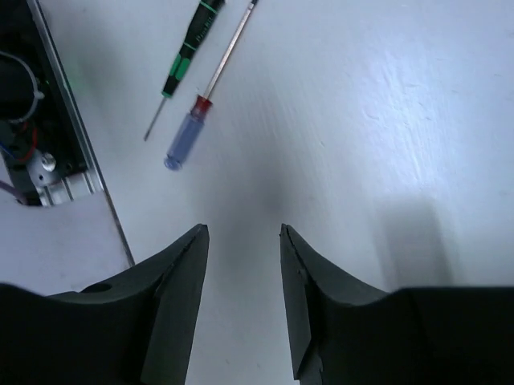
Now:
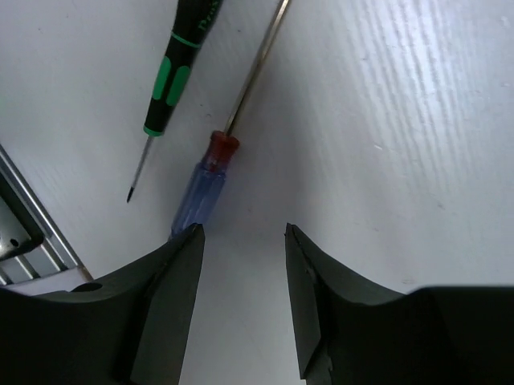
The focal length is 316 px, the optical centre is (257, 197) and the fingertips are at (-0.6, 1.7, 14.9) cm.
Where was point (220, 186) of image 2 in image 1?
[200, 129]
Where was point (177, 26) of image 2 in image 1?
[186, 38]
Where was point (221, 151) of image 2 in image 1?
[201, 107]
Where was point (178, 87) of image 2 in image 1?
[183, 69]
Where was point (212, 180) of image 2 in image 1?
[195, 122]
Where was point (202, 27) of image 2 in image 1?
[198, 39]
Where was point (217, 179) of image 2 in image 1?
[198, 124]
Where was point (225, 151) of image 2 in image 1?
[204, 107]
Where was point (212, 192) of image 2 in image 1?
[195, 131]
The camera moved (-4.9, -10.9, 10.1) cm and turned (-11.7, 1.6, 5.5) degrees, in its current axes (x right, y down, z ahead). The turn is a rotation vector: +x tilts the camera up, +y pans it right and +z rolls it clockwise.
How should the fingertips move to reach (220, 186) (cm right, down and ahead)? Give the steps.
In image 1: (200, 129)
Lens distortion: small
Corrected for the turn = (200, 129) rotated by (11.7, -1.6, -5.5) degrees = (177, 64)
Shift in y = 64 − 186 = -122 px
Pixels from centre = 64 − 197 = -133 px
Depth = (focal length × move down − pixels from centre × move ahead) / shift = (316 × (-10.9) − (-133) × 10.1) / (-122) = (-3444.4 − (-1343.3)) / (-122) = -2101.1 / (-122) = 17.2 cm
Right of the camera = (x − centre x) × depth / focal length = (220 − 257) × 17.2 / 316 = -2.0 cm
Down from the camera = (y − centre y) × depth / focal length = (186 − 197) × 17.2 / 316 = -0.6 cm
Offset = (right, down, depth) − fingertips = (-2.0, -0.6, 17.2) − (-0.6, 1.7, 14.9) = (-1.4, -2.3, 2.3) cm
Would the fingertips close on that exact spot? no
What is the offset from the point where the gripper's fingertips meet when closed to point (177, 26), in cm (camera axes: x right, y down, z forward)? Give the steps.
In image 1: (186, 38)
Lens distortion: small
Corrected for the turn = (186, 38) rotated by (11.7, -1.6, -5.5) degrees = (146, -46)
Shift in y = -46 − 26 = -72 px
Pixels from centre = -46 − 197 = -243 px
Depth = (focal length × move down − pixels from centre × move ahead) / shift = (316 × (-10.9) − (-243) × 10.1) / (-72) = (-3444.4 − (-2454.3)) / (-72) = -990.1 / (-72) = 13.8 cm
Right of the camera = (x − centre x) × depth / focal length = (177 − 257) × 13.8 / 316 = -3.5 cm
Down from the camera = (y − centre y) × depth / focal length = (26 − 197) × 13.8 / 316 = -7.5 cm
Offset = (right, down, depth) − fingertips = (-3.5, -7.5, 13.8) − (-0.6, 1.7, 14.9) = (-2.9, -9.2, -1.1) cm
Would the fingertips close on that exact spot? no
